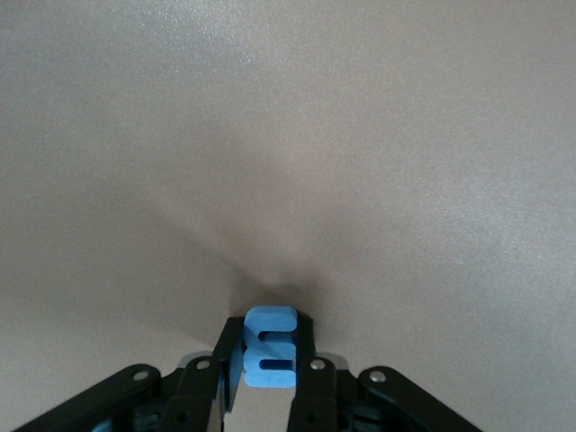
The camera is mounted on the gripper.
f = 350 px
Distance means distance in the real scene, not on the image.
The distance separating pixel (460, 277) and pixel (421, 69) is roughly 86 mm.
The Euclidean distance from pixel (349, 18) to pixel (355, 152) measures 49 mm.
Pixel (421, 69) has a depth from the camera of 131 mm.
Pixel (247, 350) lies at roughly 151 mm from the camera.
